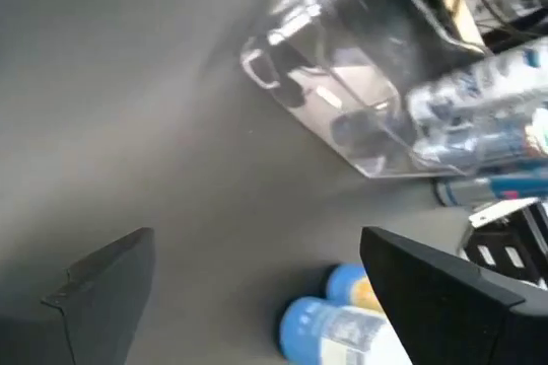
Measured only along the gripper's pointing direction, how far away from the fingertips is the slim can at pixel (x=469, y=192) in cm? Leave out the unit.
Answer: 30.8
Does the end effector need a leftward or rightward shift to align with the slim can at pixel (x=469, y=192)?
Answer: right
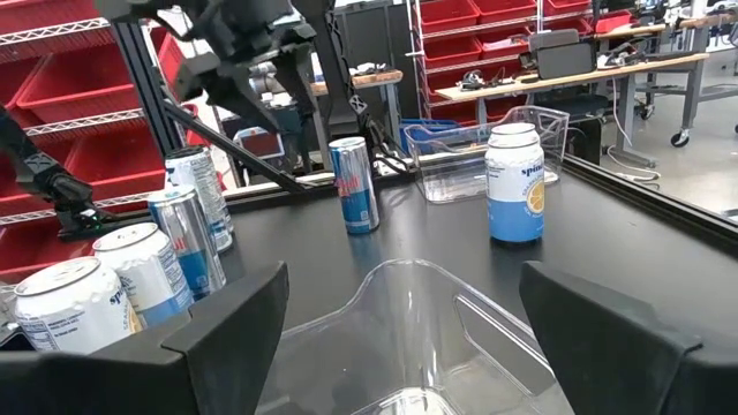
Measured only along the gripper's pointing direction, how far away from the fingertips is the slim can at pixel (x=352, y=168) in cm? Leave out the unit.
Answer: 42.6
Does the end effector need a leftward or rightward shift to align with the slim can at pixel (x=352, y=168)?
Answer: left
